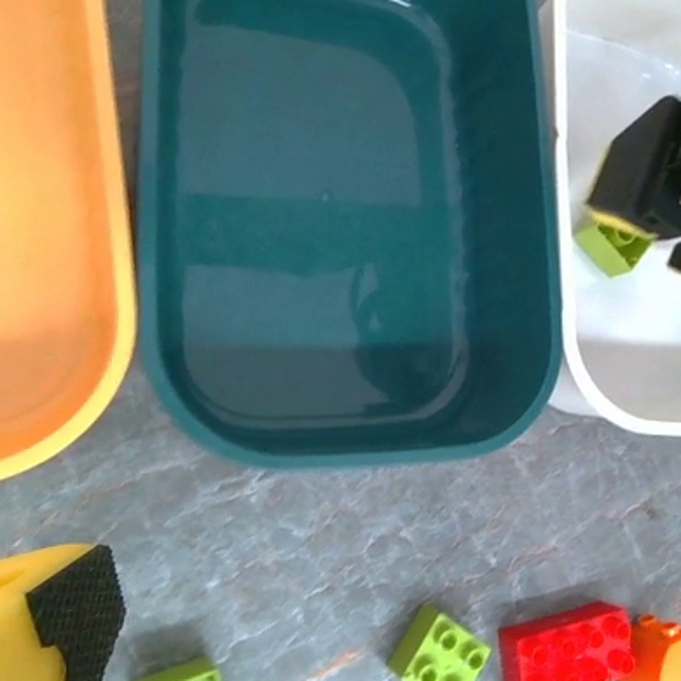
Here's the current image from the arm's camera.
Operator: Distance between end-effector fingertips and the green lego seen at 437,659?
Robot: 22.8 centimetres
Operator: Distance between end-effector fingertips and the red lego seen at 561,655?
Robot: 25.8 centimetres
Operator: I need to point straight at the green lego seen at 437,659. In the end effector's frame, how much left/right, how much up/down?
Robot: left by 0.2 centimetres, down by 18.6 centimetres
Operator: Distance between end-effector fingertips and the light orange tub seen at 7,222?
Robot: 24.9 centimetres
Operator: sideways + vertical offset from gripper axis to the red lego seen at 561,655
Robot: right by 5.5 centimetres, down by 20.3 centimetres
